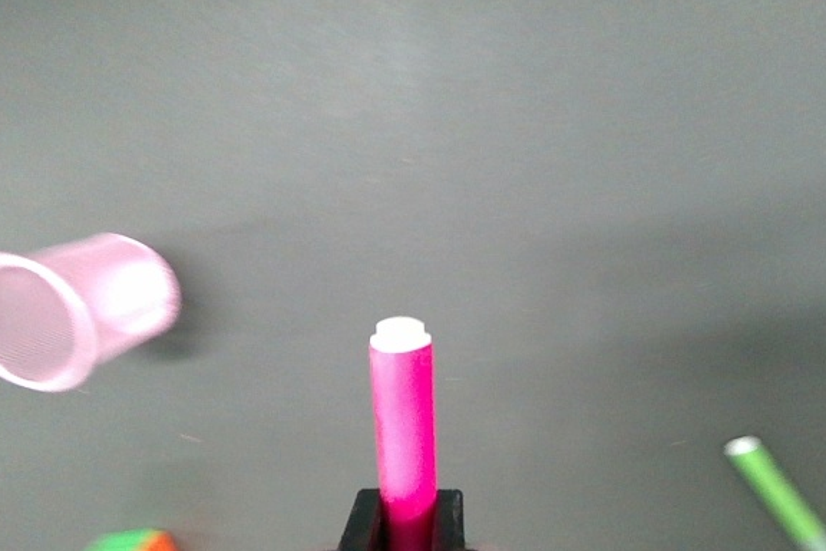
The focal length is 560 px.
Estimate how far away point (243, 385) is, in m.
0.453
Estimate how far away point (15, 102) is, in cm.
39.9
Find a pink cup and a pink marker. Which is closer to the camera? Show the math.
Pink cup: at (118, 287), depth ≈ 38.3 cm
Pink marker: at (402, 345), depth ≈ 12.7 cm
Depths: 12.7 < 38.3
Closer to the camera: pink marker
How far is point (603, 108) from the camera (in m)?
0.346
